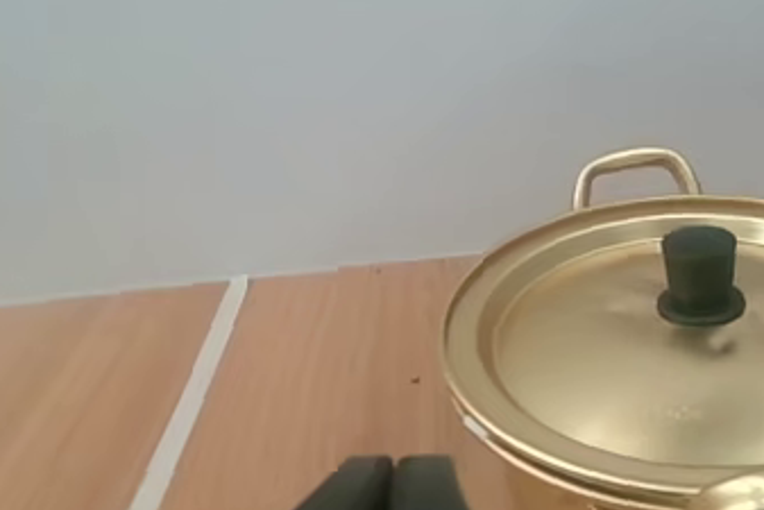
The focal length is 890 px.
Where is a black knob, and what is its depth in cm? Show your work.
Position in the image: (701, 295)
Edge pixels: (701, 227), (701, 325)
Apparent size = 325 - 227 = 98 px
Actual size ~ 3.1 cm
Distance from the camera = focal length * actual size / apparent size = 890 * 3.1 / 98 = 28.2 cm
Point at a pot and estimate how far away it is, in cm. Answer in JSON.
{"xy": [717, 386], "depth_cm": 25.7}
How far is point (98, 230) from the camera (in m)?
0.49
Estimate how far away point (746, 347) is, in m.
0.27
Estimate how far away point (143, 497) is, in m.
0.35
